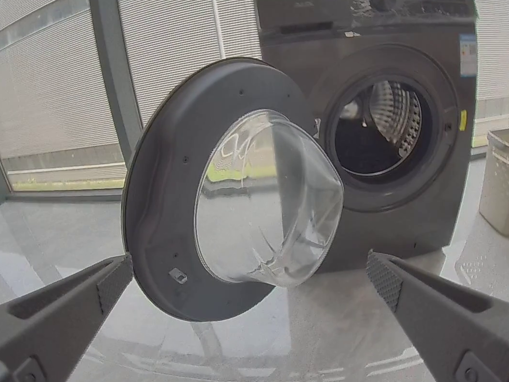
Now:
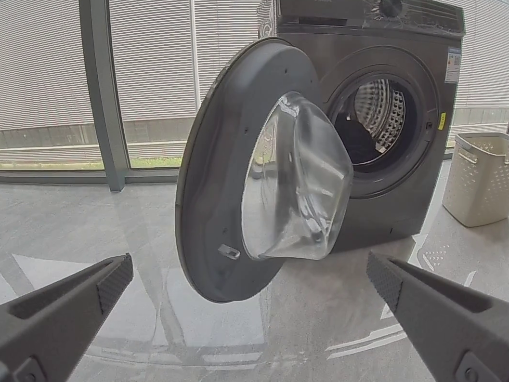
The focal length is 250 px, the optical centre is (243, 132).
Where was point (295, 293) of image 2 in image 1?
[305, 311]
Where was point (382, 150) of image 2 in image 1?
[403, 156]
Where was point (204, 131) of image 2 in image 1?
[141, 162]
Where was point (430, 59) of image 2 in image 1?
[439, 51]
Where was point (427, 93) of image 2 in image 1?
[441, 90]
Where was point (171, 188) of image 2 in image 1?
hidden
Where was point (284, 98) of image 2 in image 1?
[245, 118]
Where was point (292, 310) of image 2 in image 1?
[299, 330]
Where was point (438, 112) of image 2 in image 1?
[457, 111]
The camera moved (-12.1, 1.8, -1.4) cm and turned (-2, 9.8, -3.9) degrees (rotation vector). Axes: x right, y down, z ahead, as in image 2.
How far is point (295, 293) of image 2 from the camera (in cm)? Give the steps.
Match in image 1: (305, 311)
Lens distortion: too large to triangulate
Depth by eye ≈ 66.8 cm
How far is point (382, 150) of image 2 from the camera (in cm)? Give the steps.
Match in image 1: (403, 156)
Lens distortion: too large to triangulate
Depth by eye ≈ 78.5 cm
